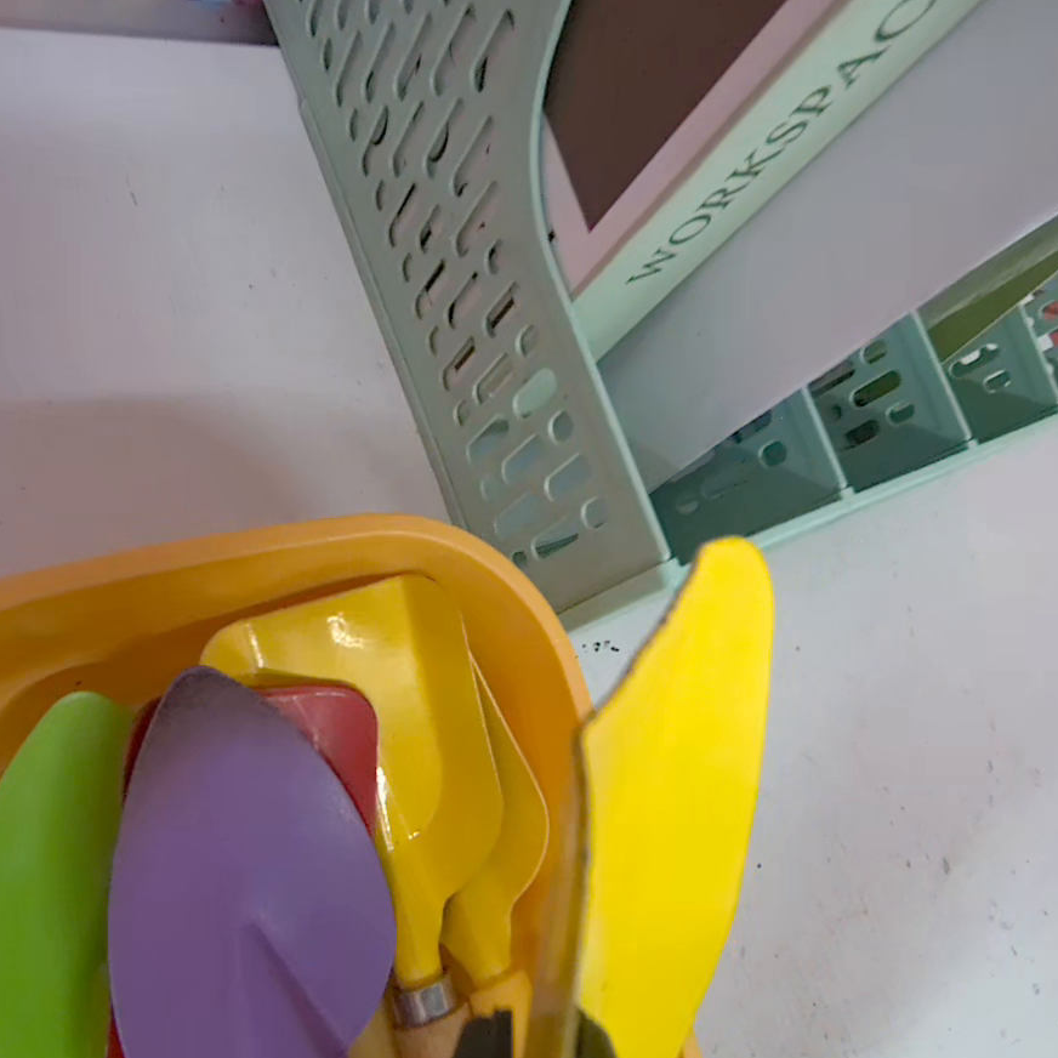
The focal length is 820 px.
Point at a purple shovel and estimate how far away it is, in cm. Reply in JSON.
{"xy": [249, 900], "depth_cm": 17.8}
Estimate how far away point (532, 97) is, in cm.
20.0
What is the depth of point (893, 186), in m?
0.18
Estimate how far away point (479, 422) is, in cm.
25.4
